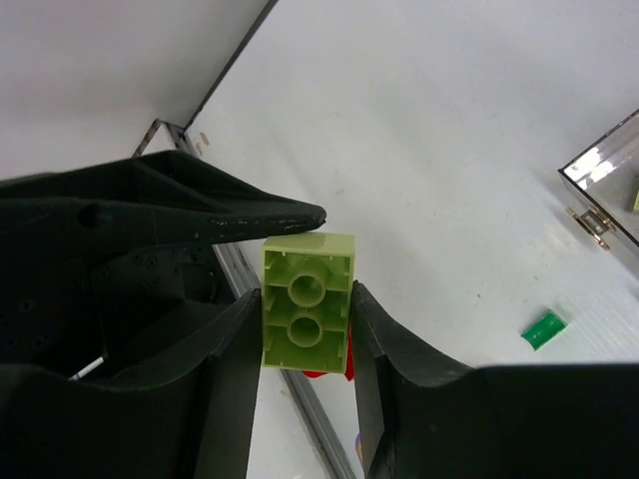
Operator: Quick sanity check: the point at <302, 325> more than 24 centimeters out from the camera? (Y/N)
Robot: N
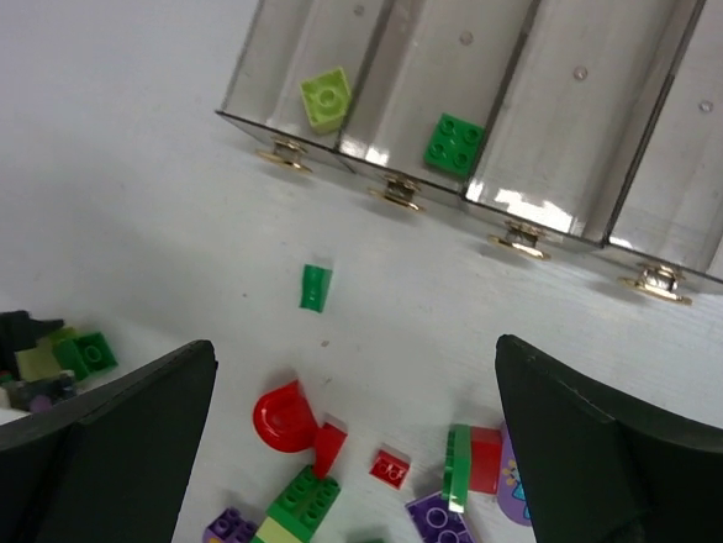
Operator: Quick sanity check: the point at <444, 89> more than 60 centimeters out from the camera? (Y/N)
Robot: N
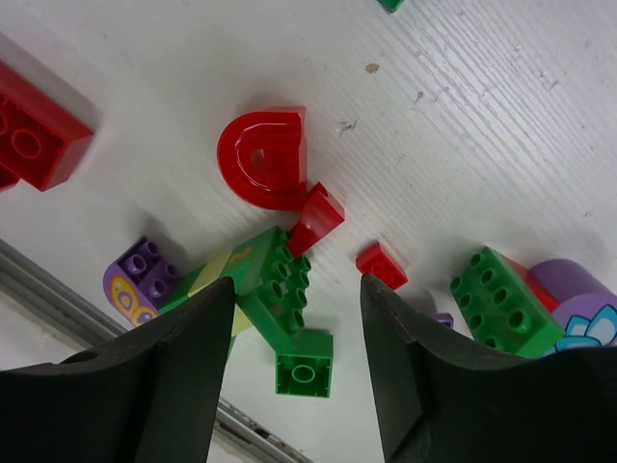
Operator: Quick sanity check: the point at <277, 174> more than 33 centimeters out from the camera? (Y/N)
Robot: N
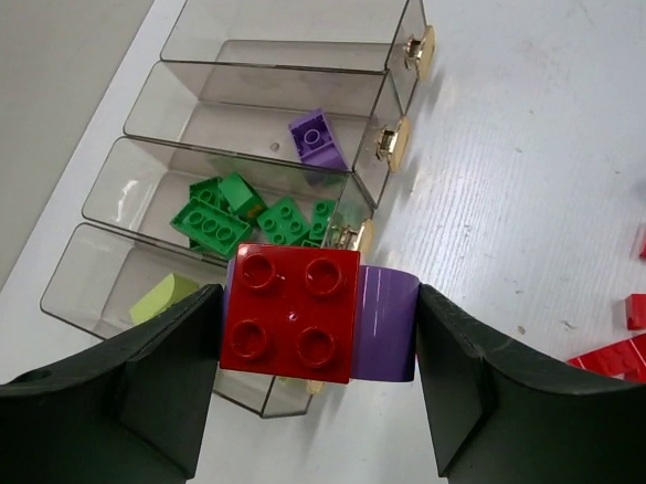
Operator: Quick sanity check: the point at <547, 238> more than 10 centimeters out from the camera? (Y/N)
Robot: Y
